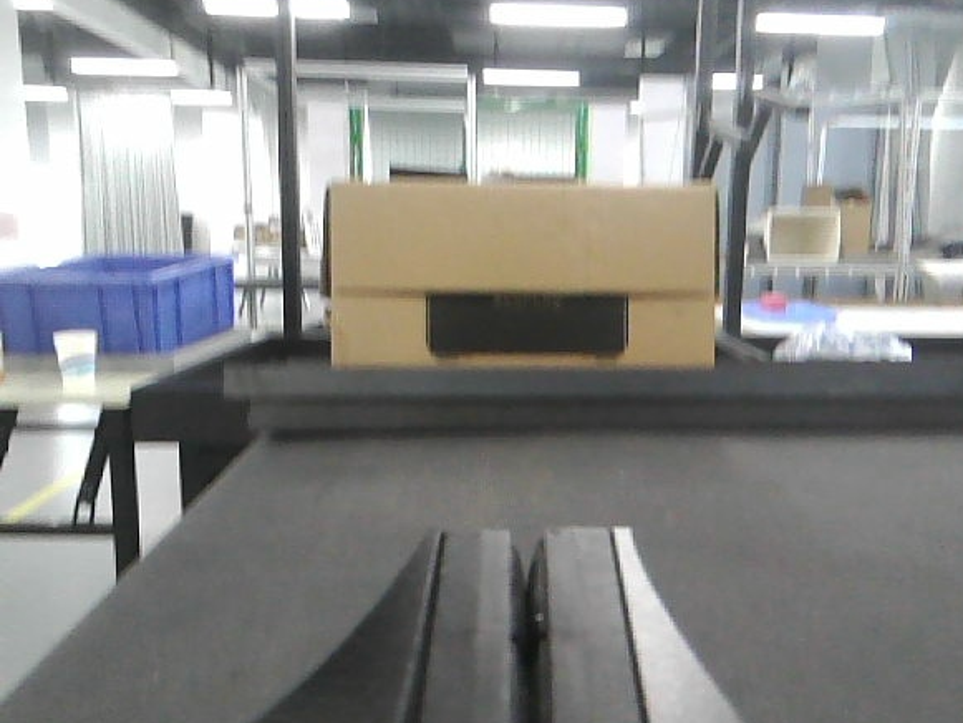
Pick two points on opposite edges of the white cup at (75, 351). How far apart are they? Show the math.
Physical size ≈ 9.6 cm
Endpoints: (75, 330), (75, 388)
Size in the image = 388 - 330 = 58 px
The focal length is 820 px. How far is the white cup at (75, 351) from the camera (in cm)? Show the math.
Distance = focal length · physical size / size in the image = 820 · 9.6 / 58 = 135.7 cm
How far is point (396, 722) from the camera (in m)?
0.07
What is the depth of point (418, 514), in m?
0.70
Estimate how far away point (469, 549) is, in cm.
9.9
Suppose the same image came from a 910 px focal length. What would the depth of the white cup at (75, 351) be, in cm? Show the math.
Distance = focal length · physical size / size in the image = 910 · 9.6 / 58 = 150.6 cm
